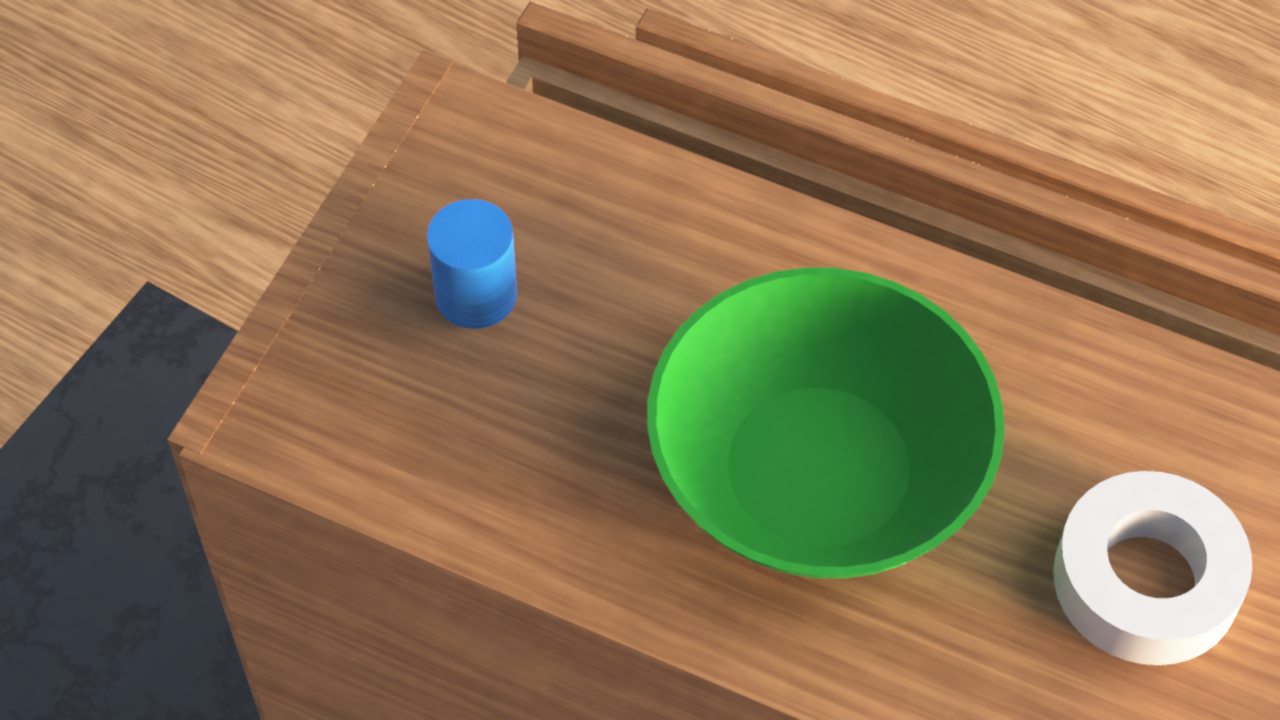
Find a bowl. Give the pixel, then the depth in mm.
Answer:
(825, 422), 807 mm

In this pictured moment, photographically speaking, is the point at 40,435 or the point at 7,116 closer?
the point at 40,435

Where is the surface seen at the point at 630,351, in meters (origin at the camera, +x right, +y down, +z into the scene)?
(-0.003, -0.003, 0.826)

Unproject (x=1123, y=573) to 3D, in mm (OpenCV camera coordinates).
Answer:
(159, 70, 781)

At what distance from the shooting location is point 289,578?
851 mm

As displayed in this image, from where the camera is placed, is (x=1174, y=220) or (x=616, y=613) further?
(x=1174, y=220)

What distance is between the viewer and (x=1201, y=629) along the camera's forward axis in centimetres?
75.0

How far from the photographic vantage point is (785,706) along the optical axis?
0.76m

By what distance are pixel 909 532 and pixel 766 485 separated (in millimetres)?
51

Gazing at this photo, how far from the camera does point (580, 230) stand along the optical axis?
85.3 cm

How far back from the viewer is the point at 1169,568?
2.567ft

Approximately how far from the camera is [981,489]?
755 millimetres

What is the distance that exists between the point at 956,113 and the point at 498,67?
52.2 cm

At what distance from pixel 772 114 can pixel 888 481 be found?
17.3 cm

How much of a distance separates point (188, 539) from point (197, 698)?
0.357ft

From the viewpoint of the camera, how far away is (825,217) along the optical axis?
0.86 m

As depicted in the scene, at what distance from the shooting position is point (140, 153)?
2649 mm

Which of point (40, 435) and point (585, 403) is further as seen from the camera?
point (40, 435)
